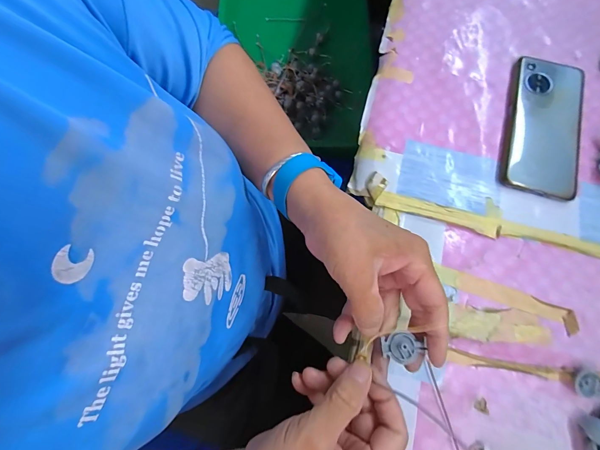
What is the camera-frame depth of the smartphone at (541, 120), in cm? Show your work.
Edges: (556, 63), (538, 195)
True span parallel to the image plane ≈ 14.9 cm
Span in pixels = √((556 − 538)² + (195 − 63)²) = 133 px
Focal length ≈ 320 px
Depth = focal length × true span / span in pixels = 320 × 14.9 / 133 = 35.8 cm
